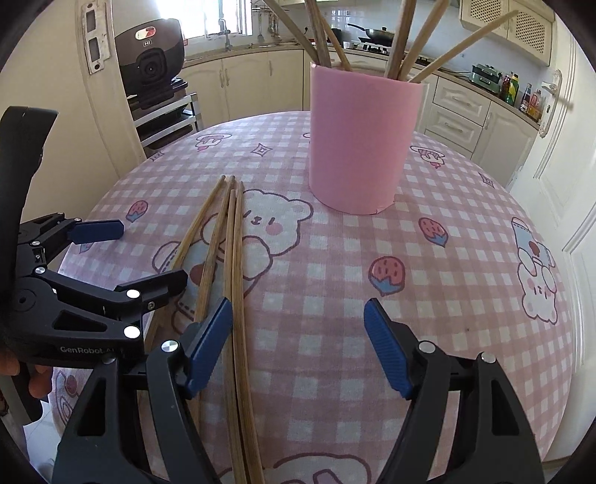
pixel 219,262 range from camera: 147 mm
round table in frame: yep
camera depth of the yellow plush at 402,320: no yellow plush in this image
the pink holder at 359,141 depth (from camera): 131 mm
